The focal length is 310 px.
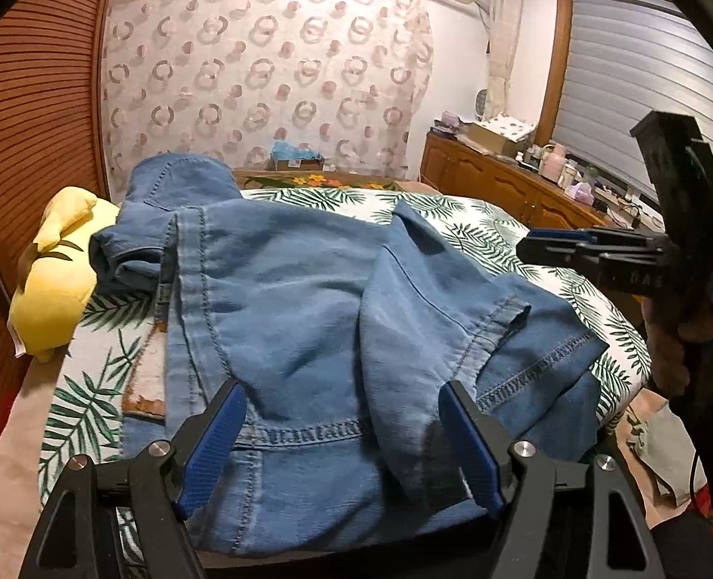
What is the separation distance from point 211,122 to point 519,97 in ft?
6.461

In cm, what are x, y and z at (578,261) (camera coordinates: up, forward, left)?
(2.0, 16.6, -14.6)

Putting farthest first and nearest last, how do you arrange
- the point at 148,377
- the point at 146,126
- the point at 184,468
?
the point at 146,126, the point at 148,377, the point at 184,468

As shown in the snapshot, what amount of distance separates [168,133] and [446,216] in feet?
5.923

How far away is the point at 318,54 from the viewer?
150.5 centimetres

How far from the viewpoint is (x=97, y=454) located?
110 millimetres

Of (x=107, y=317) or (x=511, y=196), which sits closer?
(x=107, y=317)

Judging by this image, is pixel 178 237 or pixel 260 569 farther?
pixel 178 237

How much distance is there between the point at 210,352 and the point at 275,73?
1.944 meters

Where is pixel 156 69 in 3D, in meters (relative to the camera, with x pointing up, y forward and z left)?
(1.312, 1.197, 1.128)

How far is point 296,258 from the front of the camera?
0.638 ft

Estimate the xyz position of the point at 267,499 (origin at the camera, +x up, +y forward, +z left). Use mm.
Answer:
(-84, 101, 35)

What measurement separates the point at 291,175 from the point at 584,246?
131.5 centimetres

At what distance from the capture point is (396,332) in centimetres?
15.5

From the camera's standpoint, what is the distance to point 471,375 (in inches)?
5.97

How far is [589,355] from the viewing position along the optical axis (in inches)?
6.59

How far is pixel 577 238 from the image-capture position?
0.178 metres

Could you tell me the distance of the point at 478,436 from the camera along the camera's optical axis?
0.256 feet

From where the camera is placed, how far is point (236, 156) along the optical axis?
171.6cm

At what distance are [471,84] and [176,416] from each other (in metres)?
2.524

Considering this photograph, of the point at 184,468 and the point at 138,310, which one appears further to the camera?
the point at 138,310

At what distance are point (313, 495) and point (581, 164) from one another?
1979 mm

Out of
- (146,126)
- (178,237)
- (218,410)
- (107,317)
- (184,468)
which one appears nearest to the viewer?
(184,468)
